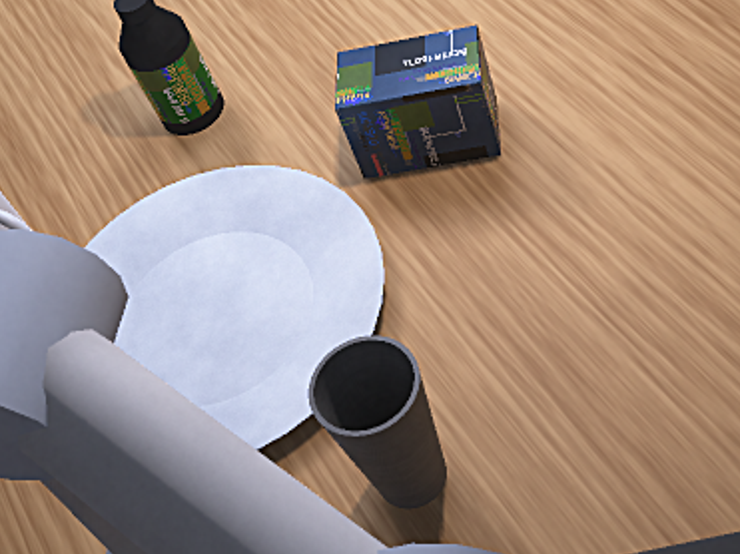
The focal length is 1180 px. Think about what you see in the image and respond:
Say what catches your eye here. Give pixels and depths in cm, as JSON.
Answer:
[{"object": "bottle", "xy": [166, 64], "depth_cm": 93.9}, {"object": "plate", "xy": [244, 289], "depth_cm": 87.7}, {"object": "cup", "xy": [370, 399], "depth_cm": 72.1}]

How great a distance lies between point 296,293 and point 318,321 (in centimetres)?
3.5

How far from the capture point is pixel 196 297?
0.885 metres

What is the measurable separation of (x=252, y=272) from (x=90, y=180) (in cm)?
20.3

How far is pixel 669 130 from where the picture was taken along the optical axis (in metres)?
0.862

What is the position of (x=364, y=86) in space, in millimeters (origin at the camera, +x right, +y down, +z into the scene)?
(-4, -140, 860)

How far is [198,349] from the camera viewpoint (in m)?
0.855

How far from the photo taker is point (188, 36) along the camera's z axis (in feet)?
3.114

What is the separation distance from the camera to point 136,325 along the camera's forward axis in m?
0.884

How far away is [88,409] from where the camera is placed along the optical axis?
1.432 ft

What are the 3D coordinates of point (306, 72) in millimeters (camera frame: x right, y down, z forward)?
(-55, -176, 1007)

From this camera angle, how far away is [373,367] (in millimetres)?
701

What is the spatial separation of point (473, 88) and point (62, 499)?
1.442 feet

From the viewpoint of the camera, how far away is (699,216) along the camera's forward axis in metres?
0.810
